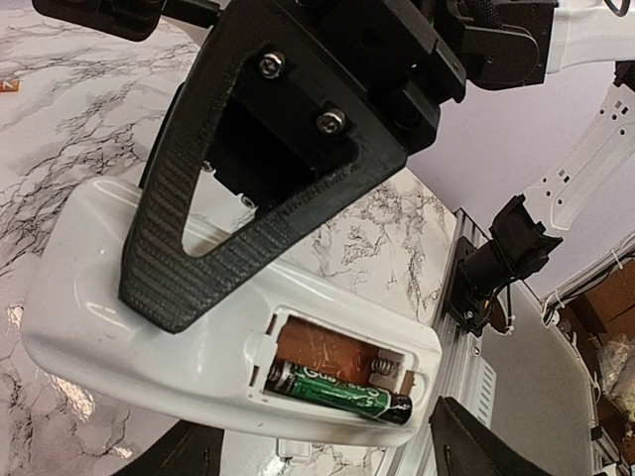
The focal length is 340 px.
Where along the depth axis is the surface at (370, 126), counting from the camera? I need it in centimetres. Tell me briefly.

About 8.5 cm.

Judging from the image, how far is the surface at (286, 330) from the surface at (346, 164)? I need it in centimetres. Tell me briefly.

Looks like 4.6 cm.

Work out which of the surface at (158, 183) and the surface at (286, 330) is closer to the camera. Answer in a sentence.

The closer one is the surface at (158, 183).

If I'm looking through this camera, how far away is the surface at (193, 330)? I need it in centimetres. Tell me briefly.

Maybe 6.7 cm.

